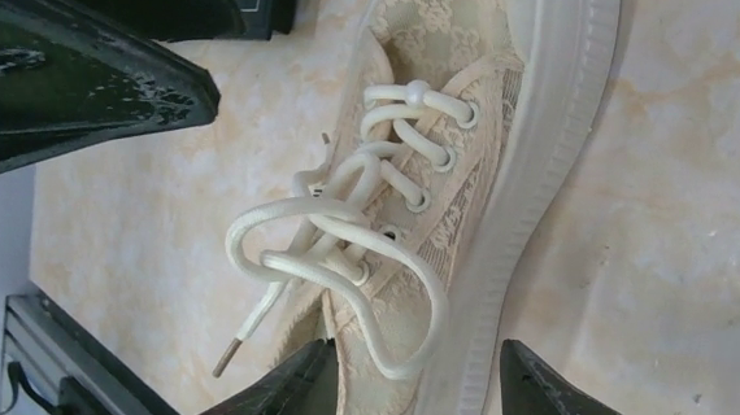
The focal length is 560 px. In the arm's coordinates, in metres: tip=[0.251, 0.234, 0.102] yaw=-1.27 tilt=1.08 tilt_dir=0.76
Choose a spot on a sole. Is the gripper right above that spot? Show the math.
Sole: pixel (565, 79)
Where the gripper would land: (564, 333)
Offset right in the image: about 0.019 m
Offset up in the image: about 0.084 m
Image right, in the arm's axes = (cos(yaw), sin(yaw)) = (cos(-1.27), sin(-1.27)) = (0.296, -0.955)
Image up, in the arm's axes = (-sin(yaw), cos(yaw)) = (0.955, 0.296)
Move = offset right * image right + offset up * image up = 0.019 * (0.296, -0.955) + 0.084 * (0.955, 0.296) = (0.086, 0.007) m
New position = tip + move = (0.251, 0.234) + (0.086, 0.007) = (0.337, 0.241) m
Distance to move = sqrt(0.086^2 + 0.007^2) = 0.086 m
Lined up (within 0.02 m)? 0.086 >= 0.02, so no
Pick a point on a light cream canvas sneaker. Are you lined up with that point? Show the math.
Light cream canvas sneaker: pixel (484, 48)
Where the gripper would land: (564, 333)
Offset right in the image: about -0.005 m
Offset up in the image: about 0.098 m
Image right, in the arm's axes = (cos(yaw), sin(yaw)) = (cos(-1.27), sin(-1.27)) = (0.296, -0.955)
Image up, in the arm's axes = (-sin(yaw), cos(yaw)) = (0.955, 0.296)
Move = offset right * image right + offset up * image up = -0.005 * (0.296, -0.955) + 0.098 * (0.955, 0.296) = (0.092, 0.034) m
New position = tip + move = (0.251, 0.234) + (0.092, 0.034) = (0.343, 0.268) m
Distance to move = sqrt(0.092^2 + 0.034^2) = 0.098 m
Lined up (within 0.02 m)? 0.098 >= 0.02, so no
